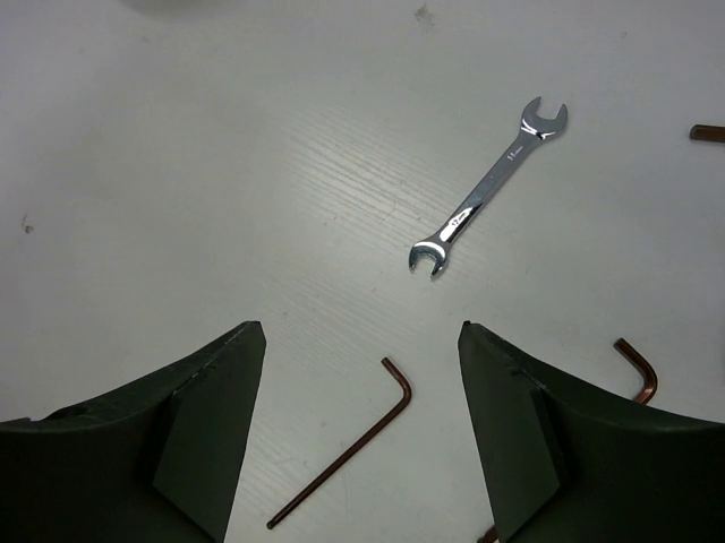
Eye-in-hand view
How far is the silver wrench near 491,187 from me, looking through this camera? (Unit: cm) Roughly 29.5 centimetres.
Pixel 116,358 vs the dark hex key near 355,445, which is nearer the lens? The dark hex key near 355,445.
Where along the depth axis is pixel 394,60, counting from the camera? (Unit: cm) Roughly 32.9 centimetres.
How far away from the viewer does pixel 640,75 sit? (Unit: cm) Roughly 29.4 centimetres.
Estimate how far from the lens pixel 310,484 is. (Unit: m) Roughly 0.275 metres.
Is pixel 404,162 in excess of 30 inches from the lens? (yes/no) No.
